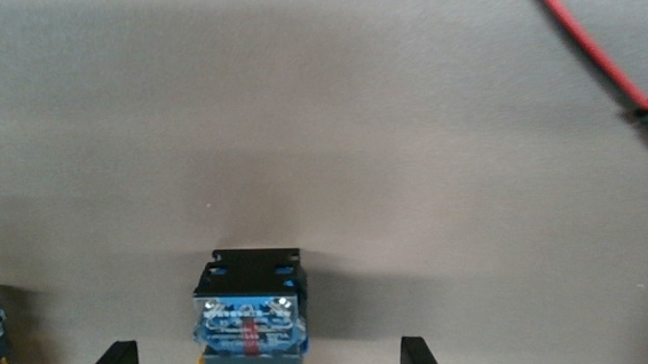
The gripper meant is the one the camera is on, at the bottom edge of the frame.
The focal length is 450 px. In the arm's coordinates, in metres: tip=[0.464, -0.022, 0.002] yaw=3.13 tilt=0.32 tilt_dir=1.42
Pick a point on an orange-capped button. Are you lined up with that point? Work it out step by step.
Orange-capped button: at (252, 324)
Going straight down, the gripper lands at: (272, 349)
Offset right in the image ≈ -0.003 m
Offset up in the image ≈ 0.025 m
Image right, in the arm's axes = (cos(yaw), sin(yaw)) = (cos(3.13), sin(3.13)) = (-1.000, 0.012)
Image up, in the arm's axes = (-sin(yaw), cos(yaw)) = (-0.012, -1.000)
Move = offset right * image right + offset up * image up = -0.003 * (-1.000, 0.012) + 0.025 * (-0.012, -1.000) = (0.003, -0.025) m
New position = tip + move = (0.464, -0.022) + (0.003, -0.025) = (0.467, -0.047) m
Length of the move = sqrt(0.003^2 + (-0.025)^2) = 0.025 m
Lined up (within 0.02 m)? 0.025 >= 0.02, so no
